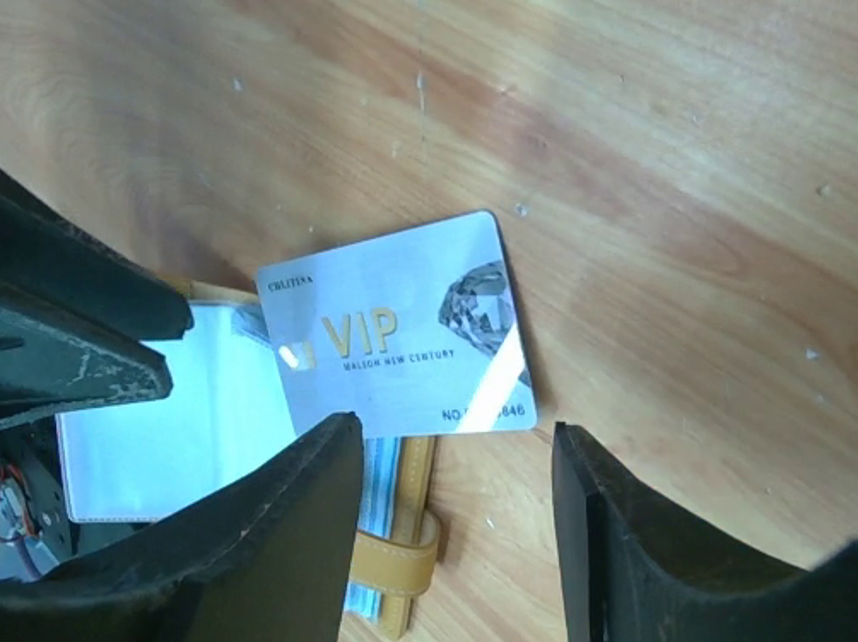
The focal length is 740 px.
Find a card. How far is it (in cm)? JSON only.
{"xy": [392, 306], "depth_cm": 19.4}
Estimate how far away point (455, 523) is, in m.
0.22
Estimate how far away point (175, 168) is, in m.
0.25
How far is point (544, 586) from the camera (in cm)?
20.6
